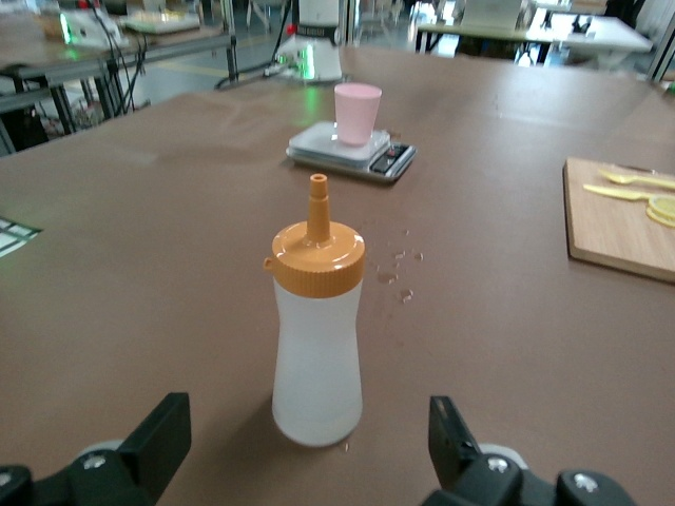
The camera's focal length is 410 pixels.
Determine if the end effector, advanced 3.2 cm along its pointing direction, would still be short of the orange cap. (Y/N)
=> Y.
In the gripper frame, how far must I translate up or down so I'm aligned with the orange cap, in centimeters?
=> up 4.9
